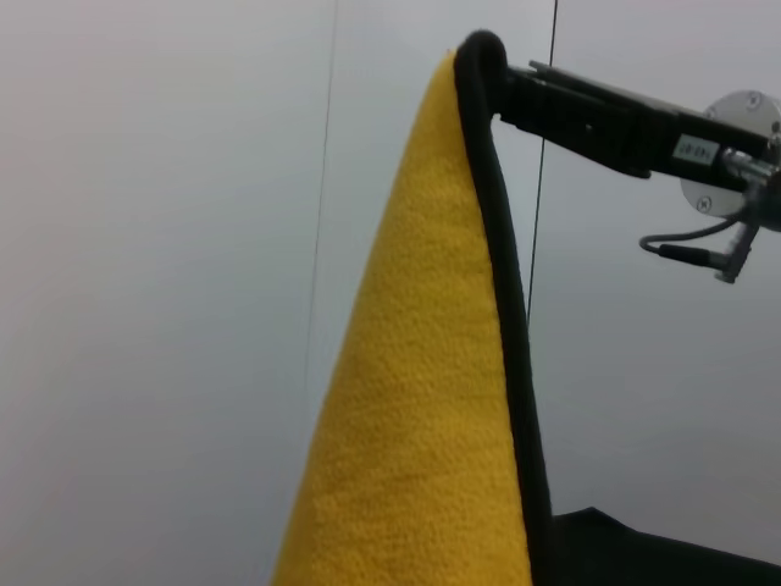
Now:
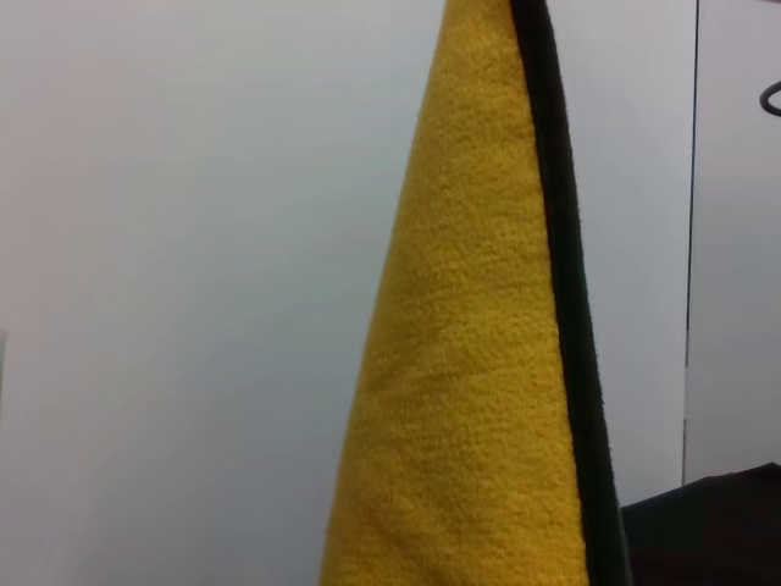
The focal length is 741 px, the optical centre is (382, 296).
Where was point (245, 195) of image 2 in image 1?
[101, 255]
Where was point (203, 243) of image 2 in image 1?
[49, 306]
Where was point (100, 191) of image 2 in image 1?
out of view
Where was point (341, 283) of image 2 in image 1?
[198, 348]
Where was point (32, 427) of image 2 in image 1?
out of view
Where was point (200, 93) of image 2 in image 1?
[58, 145]
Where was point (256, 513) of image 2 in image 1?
out of view
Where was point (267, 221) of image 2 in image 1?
[123, 283]
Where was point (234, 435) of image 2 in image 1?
[71, 513]
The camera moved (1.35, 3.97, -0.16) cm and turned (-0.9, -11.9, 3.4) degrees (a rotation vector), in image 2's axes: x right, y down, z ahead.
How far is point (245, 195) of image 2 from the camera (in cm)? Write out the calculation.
Match in image 1: (101, 255)
Lens distortion: small
With the camera's turn undone = (101, 255) rotated by (0.9, 11.9, -3.4) degrees = (264, 257)
Parallax in y = 257 − 195 = 62 px
Pixels from centre = 257 − 296 = -39 px
Depth = (focal length × move down − pixels from centre × move ahead) / parallax = (741 × 3.97 − (-39) × (-0.16)) / 62 = (2941.77 − 6.24) / 62 = 2935.53 / 62 = 47.3 cm
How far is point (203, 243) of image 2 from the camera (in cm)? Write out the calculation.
Match in image 1: (49, 306)
Lens distortion: small
With the camera's turn undone = (49, 306) rotated by (0.9, 11.9, -3.4) degrees = (221, 308)
Parallax in y = 308 − 243 = 65 px
Pixels from centre = 308 − 296 = 12 px
Depth = (focal length × move down − pixels from centre × move ahead) / parallax = (741 × 3.97 − 12 × (-0.16)) / 65 = (2941.77 − (-1.92)) / 65 = 2943.69 / 65 = 45.3 cm
